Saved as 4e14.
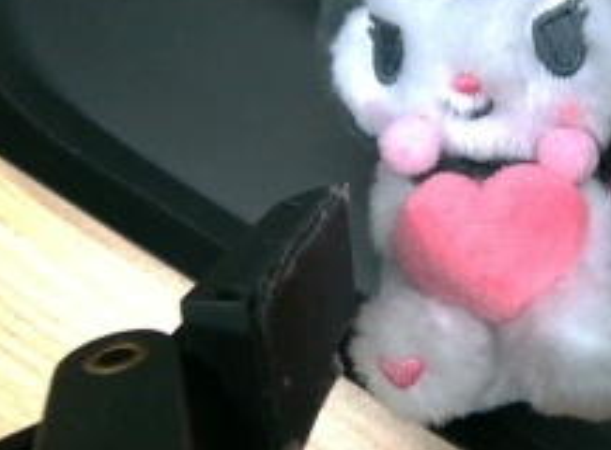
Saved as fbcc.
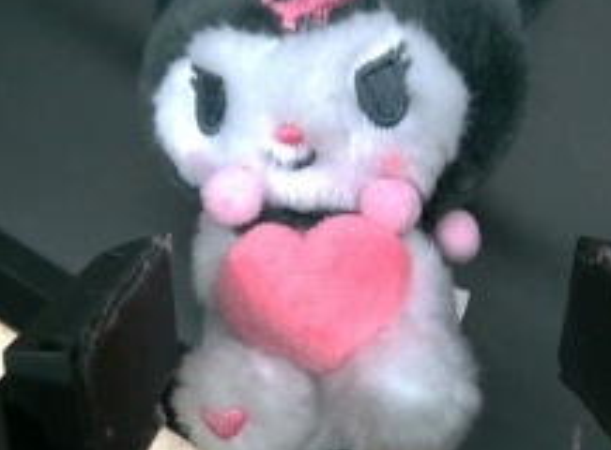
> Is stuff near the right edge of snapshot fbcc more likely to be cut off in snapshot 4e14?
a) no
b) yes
b) yes
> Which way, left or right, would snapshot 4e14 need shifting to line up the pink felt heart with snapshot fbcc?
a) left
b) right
a) left
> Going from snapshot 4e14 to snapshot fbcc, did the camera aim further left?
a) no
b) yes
a) no
